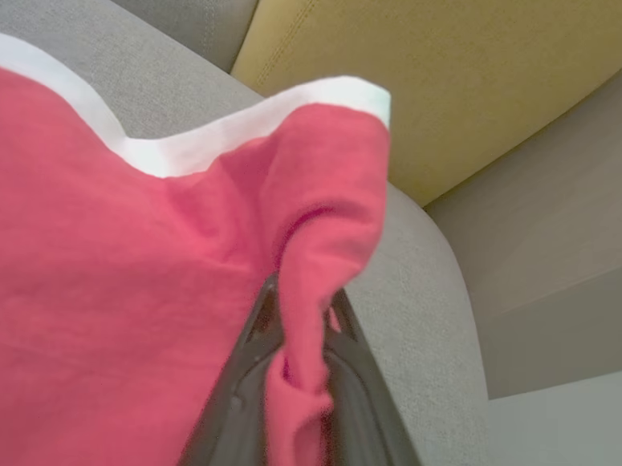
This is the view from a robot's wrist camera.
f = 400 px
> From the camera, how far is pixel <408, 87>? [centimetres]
Somewhere near 39.3 centimetres.
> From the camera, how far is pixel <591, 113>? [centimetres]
Somewhere near 43.6 centimetres.
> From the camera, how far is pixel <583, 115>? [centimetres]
Somewhere near 44.2 centimetres.
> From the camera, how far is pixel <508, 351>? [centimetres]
Somewhere near 43.9 centimetres.
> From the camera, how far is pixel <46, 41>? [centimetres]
Somewhere near 22.7 centimetres.
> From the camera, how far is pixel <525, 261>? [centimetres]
Somewhere near 42.3 centimetres.
